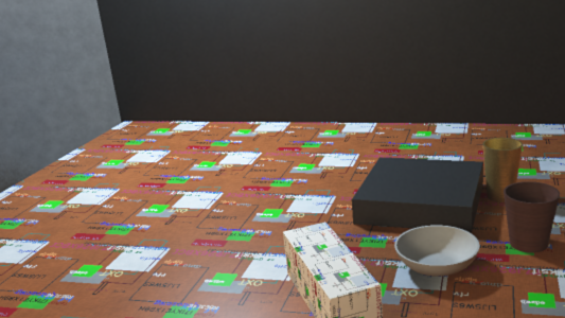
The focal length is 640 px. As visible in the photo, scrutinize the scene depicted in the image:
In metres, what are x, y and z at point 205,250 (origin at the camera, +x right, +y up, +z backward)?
(-0.127, -0.153, -1.078)

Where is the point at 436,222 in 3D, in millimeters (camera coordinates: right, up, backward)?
(257, -106, -1050)

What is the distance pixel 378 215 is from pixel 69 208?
24.54 inches

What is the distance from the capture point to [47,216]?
1.280m

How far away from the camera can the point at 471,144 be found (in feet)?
4.672

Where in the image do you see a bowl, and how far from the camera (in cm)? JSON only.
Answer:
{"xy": [437, 249], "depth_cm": 98.2}

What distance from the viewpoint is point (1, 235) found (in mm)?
1218

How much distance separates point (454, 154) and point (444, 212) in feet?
1.216

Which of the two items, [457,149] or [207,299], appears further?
[457,149]

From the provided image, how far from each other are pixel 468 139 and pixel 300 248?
71.5 cm

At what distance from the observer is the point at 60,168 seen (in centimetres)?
154.1

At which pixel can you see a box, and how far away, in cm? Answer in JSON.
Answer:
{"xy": [419, 193], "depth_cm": 108.7}

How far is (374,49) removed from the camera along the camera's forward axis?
1573mm

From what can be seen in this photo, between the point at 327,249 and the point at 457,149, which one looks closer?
the point at 327,249

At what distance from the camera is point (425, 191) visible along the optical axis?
109.3 cm

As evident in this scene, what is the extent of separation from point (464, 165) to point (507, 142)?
3.56 inches

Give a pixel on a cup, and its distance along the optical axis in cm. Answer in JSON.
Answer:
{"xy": [500, 165], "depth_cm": 109.9}

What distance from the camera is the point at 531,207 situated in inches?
36.06

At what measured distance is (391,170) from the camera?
120.0 cm
